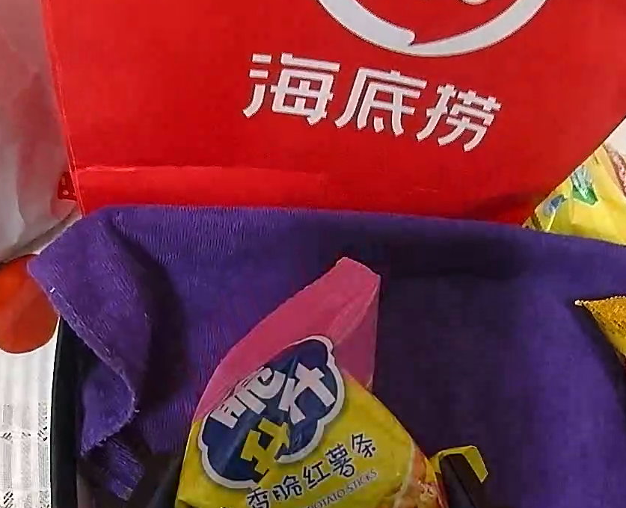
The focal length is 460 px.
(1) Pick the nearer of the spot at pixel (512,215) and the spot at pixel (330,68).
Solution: The spot at pixel (330,68)
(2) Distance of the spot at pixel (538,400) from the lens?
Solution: Roughly 7.8 inches
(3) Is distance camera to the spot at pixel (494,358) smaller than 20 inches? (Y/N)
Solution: Y
